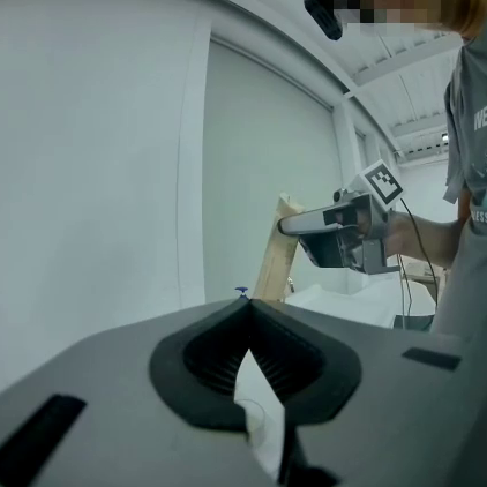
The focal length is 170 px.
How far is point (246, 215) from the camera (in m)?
0.941
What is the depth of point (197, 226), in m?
0.628
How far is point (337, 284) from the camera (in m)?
1.480
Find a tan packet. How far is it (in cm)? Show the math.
Location: (276, 259)
Endpoints: (267, 247), (294, 254)
Size in the image = sqrt((294 - 267)^2 + (254 - 247)^2) = 28 px
Actual size ≈ 4.0 cm
Depth = focal length * actual size / size in the image = 170 * 4.0 / 28 = 24.3 cm
